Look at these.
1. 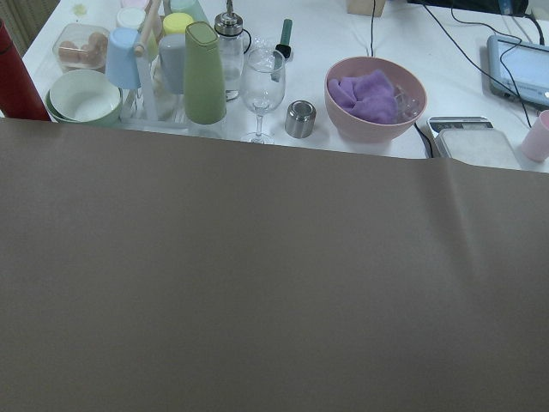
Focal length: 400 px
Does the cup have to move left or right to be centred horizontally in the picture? right
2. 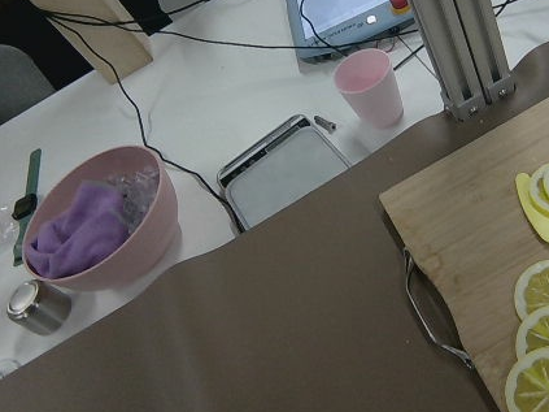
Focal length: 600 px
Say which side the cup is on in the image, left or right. right
